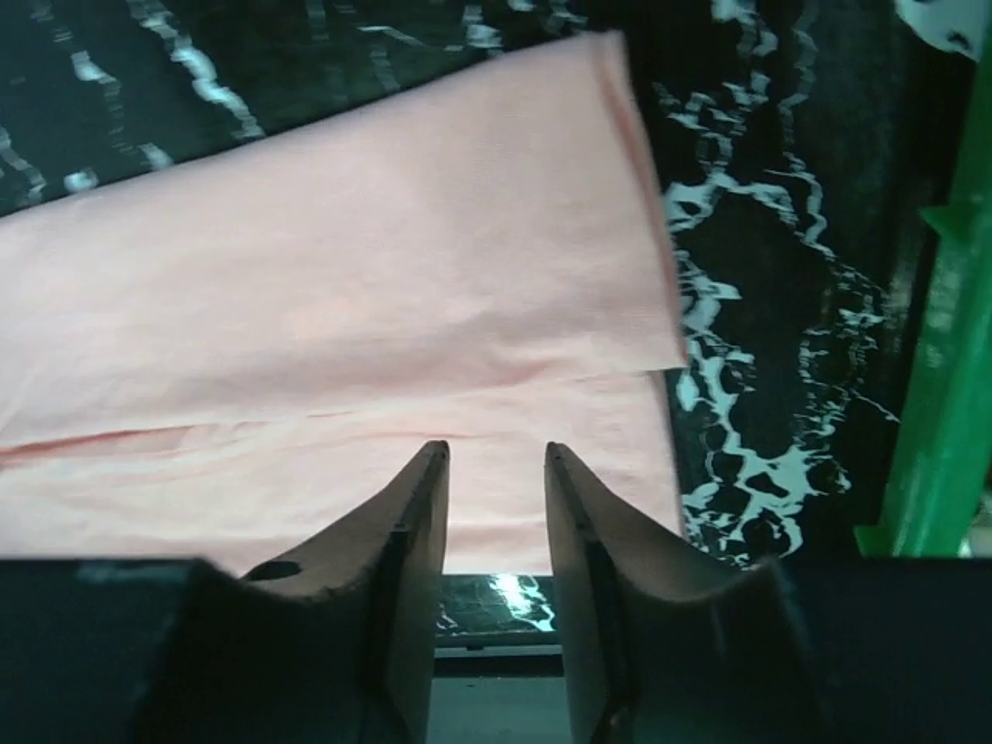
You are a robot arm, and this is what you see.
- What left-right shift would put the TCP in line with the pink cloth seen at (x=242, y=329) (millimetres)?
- 106 millimetres left
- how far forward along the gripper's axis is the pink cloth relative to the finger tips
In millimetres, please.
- 97 millimetres
